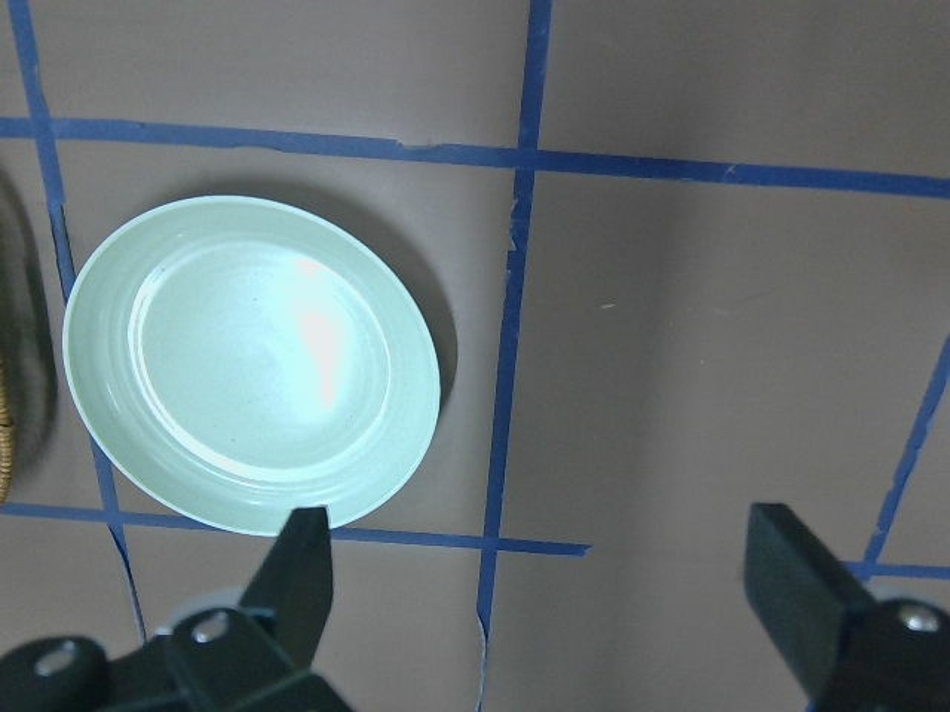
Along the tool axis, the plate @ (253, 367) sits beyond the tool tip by 8.7 inches.
